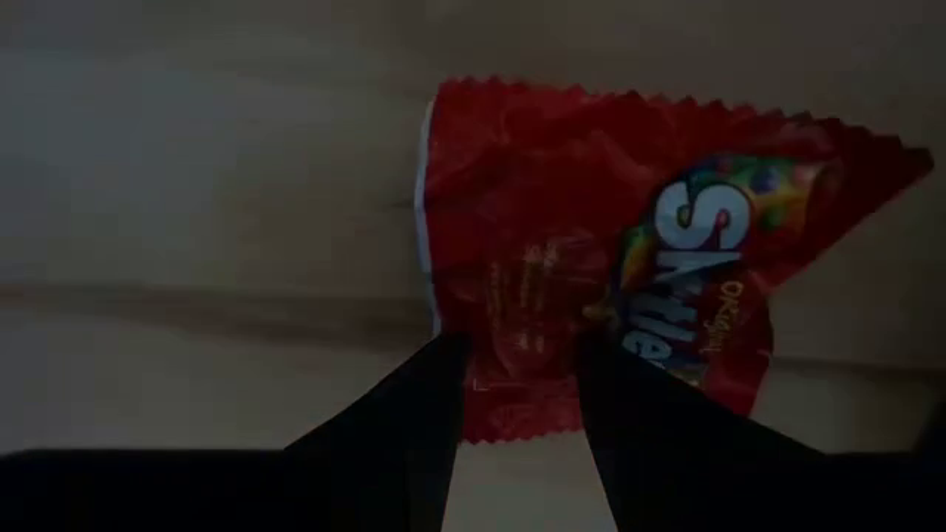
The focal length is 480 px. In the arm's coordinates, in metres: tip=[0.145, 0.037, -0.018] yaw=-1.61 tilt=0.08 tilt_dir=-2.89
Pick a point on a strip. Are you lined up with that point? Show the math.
Strip: at (525, 316)
Going straight down, the gripper lands at: (523, 350)
Gap right in the picture ≈ -0.001 m
Gap up in the picture ≈ 0.012 m
Picture right, in the arm's axes = (cos(yaw), sin(yaw)) = (cos(-1.61), sin(-1.61)) = (-0.039, -0.999)
Picture up, in the arm's axes = (-sin(yaw), cos(yaw)) = (0.999, -0.039)
Move = gap right × picture right + gap up × picture up = -0.001 × (-0.039, -0.999) + 0.012 × (0.999, -0.039) = (0.012, 0.001) m
Goal = tip + move = (0.145, 0.037) + (0.012, 0.001) = (0.157, 0.038) m
Length of the move = √(0.012² + 0.001²) = 0.012 m
Lined up (within 0.02 m)? 0.012 < 0.02, so yes
